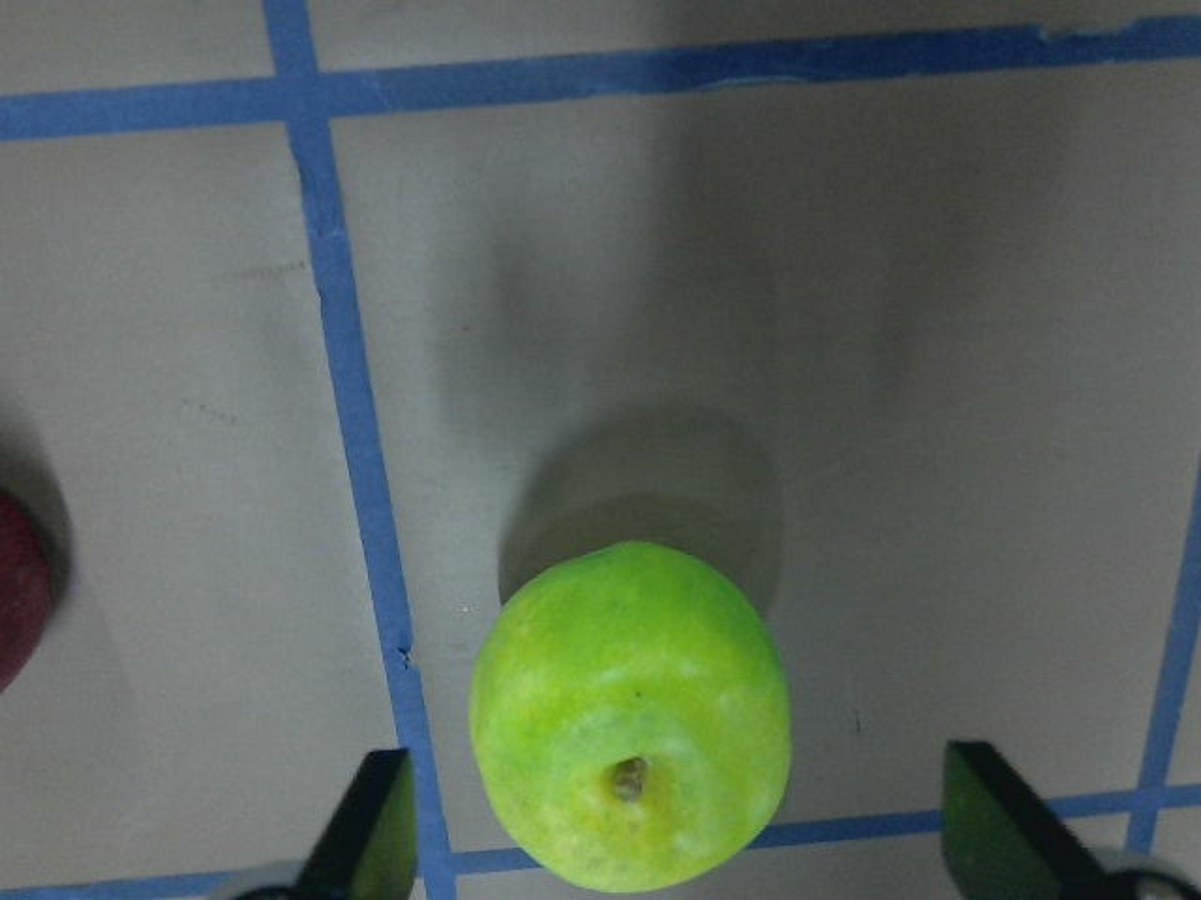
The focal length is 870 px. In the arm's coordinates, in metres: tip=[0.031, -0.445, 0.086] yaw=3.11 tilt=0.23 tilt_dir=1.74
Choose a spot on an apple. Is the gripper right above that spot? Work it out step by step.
Apple: pixel (631, 741)
Going straight down, the gripper lands at: (654, 660)
Gap right in the image ≈ -0.005 m
Gap up in the image ≈ -0.018 m
Image right, in the arm's axes = (cos(yaw), sin(yaw)) = (cos(3.11), sin(3.11)) = (-1.000, 0.032)
Image up, in the arm's axes = (-sin(yaw), cos(yaw)) = (-0.032, -1.000)
Move = gap right × image right + gap up × image up = -0.005 × (-1.000, 0.032) + (-0.018) × (-0.032, -1.000) = (0.006, 0.018) m
New position = tip + move = (0.031, -0.445) + (0.006, 0.018) = (0.037, -0.427) m
Distance to move = √(0.006² + 0.018²) = 0.019 m
Lined up (within 0.02 m)? 0.019 < 0.02, so yes
